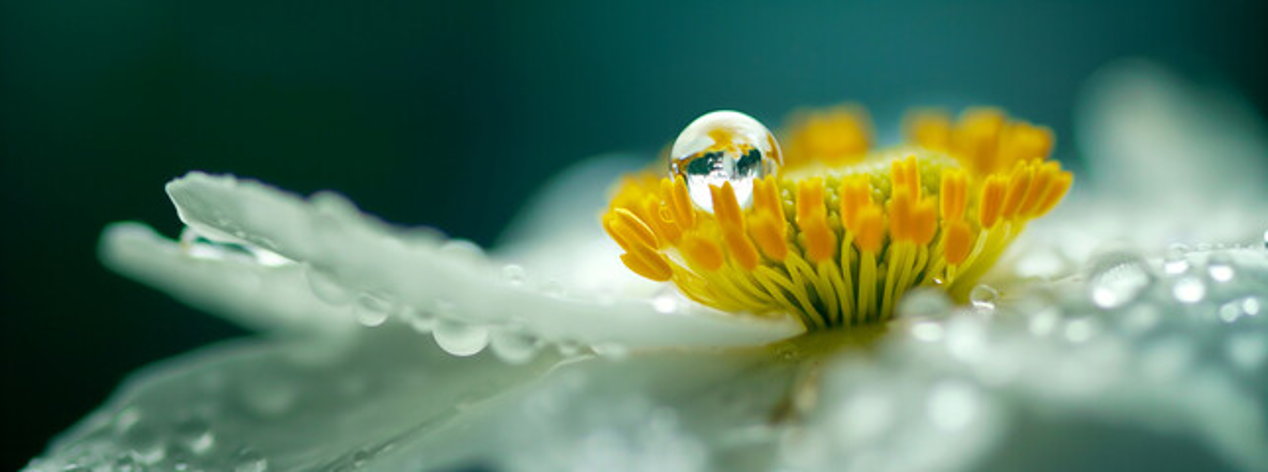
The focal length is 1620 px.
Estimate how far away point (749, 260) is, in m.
0.050
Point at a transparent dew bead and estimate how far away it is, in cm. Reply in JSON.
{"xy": [724, 156], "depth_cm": 5.4}
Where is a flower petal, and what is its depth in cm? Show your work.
Position in the image: (439, 274)
Edge pixels: (168, 191), (793, 333)
Apparent size = sqrt((793 - 168)**2 + (333 - 191)**2) = 641 px
Physical size ~ 1.9 cm
Distance = focal length * physical size / apparent size = 1620 * 1.9 / 641 = 4.8 cm
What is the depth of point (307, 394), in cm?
5.8
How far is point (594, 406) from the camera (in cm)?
4.7
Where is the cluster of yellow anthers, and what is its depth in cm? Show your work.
Position in the image: (848, 219)
Edge pixels: (624, 258), (1072, 176)
Apparent size = sqrt((1072 - 624)**2 + (258 - 176)**2) = 455 px
Physical size ~ 1.5 cm
Distance = focal length * physical size / apparent size = 1620 * 1.5 / 455 = 5.3 cm
